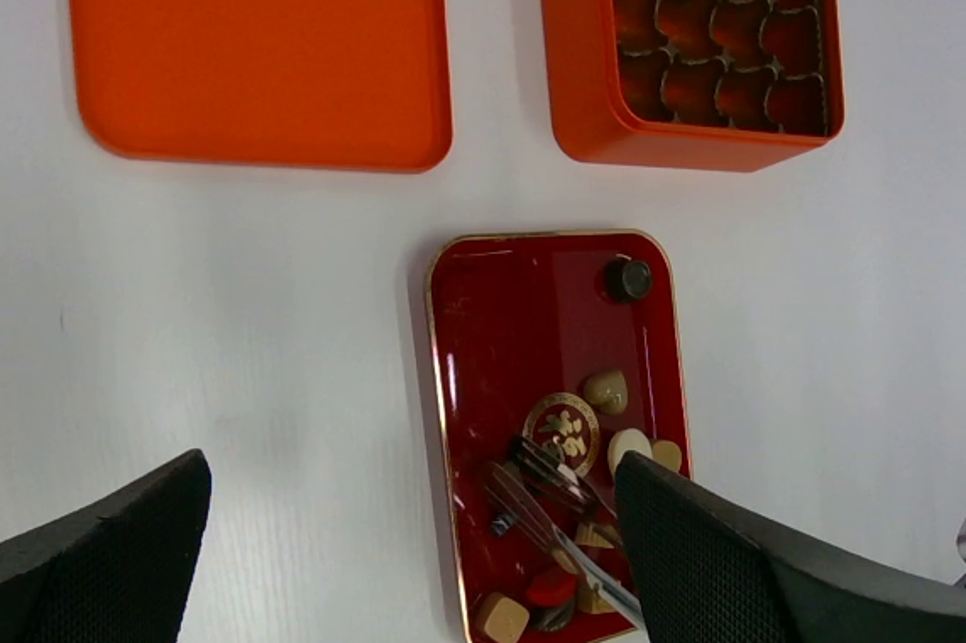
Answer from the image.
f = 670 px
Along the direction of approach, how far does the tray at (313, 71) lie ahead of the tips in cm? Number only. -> 26.2
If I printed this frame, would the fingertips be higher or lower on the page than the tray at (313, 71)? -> lower
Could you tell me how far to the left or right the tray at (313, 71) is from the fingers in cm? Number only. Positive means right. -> -5.2
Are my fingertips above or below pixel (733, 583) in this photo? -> above
